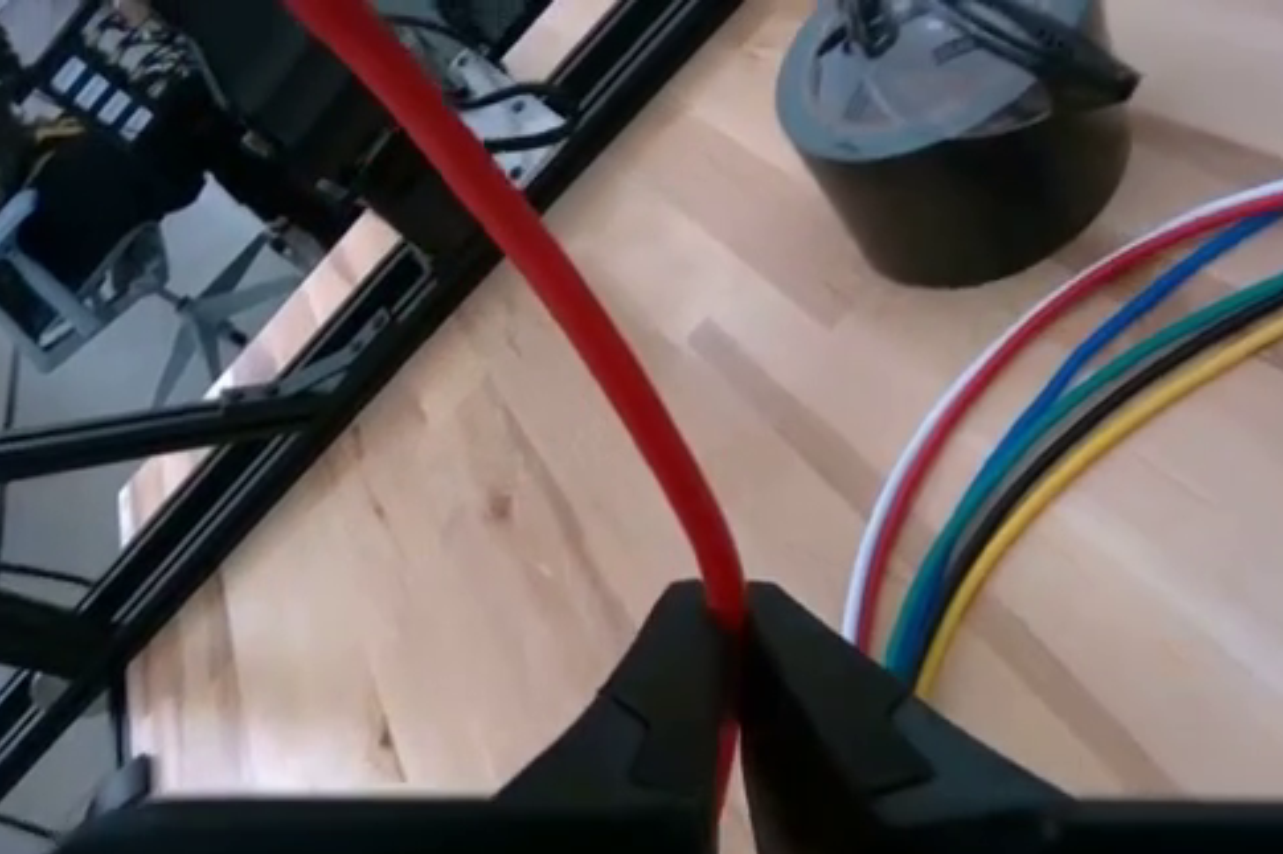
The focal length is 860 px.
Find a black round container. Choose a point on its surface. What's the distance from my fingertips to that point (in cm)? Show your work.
Where the fingertips would meet: pixel (733, 615), depth ≈ 10.9 cm
Black round container: pixel (966, 162), depth ≈ 25.9 cm
Ahead = object depth − fingertip depth = 25.9 − 10.9 = 15.0 cm
Right of the fingertips ≈ 8.6 cm
Down from the fingertips ≈ -11.2 cm
Distance = √(ahead² + right² + down²) = √(15.0² + 8.6² + (-11.2)²) = 20.6 cm
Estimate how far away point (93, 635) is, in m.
0.542
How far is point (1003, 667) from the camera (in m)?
0.254
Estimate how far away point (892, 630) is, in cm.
27.7
